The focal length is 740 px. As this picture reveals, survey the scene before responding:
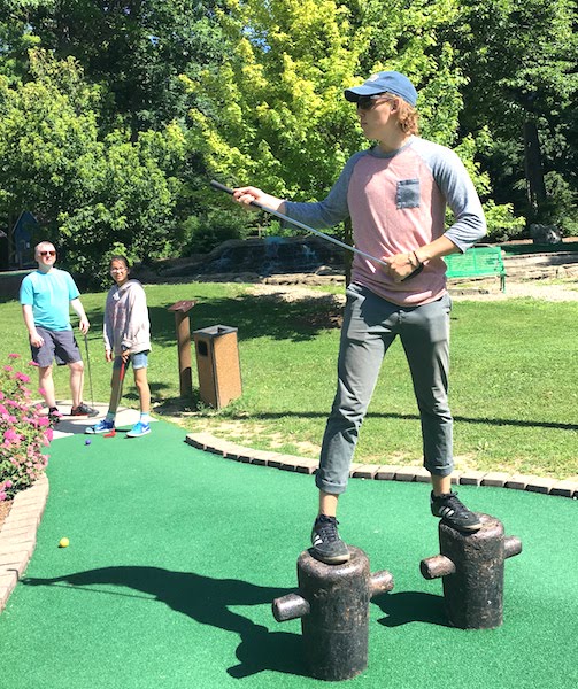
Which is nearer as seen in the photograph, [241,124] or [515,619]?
[515,619]

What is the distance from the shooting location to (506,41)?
18.8 m

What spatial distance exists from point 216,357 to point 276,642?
16.7ft

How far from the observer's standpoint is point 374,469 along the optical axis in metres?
5.28

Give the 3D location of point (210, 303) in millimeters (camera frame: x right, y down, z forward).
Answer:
(-1874, -978, 17688)

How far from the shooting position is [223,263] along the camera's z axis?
25.0 m

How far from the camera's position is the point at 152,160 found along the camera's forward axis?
897 inches

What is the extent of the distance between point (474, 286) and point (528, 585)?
49.2ft

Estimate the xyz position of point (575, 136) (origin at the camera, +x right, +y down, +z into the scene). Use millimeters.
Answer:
(12852, -9368, 33125)

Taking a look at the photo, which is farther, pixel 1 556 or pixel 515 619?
pixel 1 556

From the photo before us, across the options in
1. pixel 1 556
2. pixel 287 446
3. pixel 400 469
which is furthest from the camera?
pixel 287 446

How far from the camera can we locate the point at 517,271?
18.9 m

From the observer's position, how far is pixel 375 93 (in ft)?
9.52

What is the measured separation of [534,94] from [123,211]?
45.5 feet

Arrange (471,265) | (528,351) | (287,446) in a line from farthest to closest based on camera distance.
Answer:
(471,265) → (528,351) → (287,446)

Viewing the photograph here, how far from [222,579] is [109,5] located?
3105 cm

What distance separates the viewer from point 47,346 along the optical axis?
23.7 feet

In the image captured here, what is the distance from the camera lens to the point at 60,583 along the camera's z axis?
3811 millimetres

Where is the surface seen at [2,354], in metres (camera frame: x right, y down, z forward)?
(-4.86, 0.17, 12.52)

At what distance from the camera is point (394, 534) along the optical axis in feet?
13.7

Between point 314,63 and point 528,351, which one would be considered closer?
point 528,351

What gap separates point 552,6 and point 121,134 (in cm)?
1391

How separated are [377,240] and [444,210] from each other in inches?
12.4
